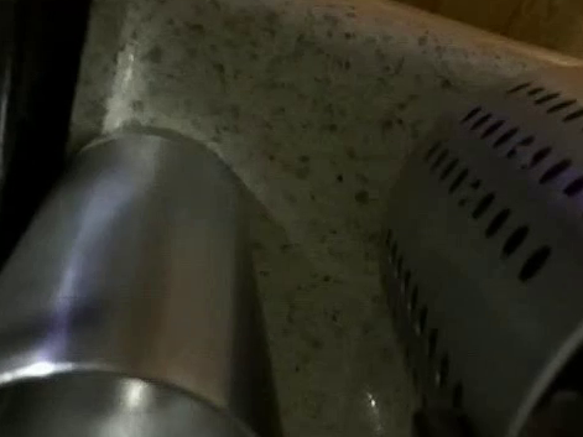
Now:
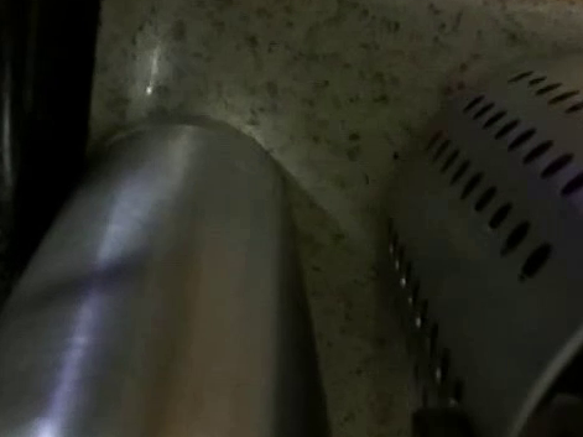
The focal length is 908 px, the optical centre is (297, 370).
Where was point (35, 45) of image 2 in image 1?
[32, 57]
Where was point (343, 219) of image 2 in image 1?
[290, 231]
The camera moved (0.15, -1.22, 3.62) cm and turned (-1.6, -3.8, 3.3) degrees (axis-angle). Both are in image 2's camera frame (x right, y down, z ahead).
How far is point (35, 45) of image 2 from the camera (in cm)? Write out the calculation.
Match in image 1: (32, 57)
Lens distortion: small
With the camera's turn undone = (32, 57) rotated by (1.6, 3.8, -3.3) degrees = (76, 48)
Parallax in x = 76 - 35 = 41 px
Pixels from centre = 76 - 297 = -221 px
Depth = (focal length * move right - pixels from centre * move ahead) / parallax = (908 * 0.15 - (-221) * 3.62) / 41 = (136.2 - (-800.02)) / 41 = 936.22 / 41 = 22.8 cm
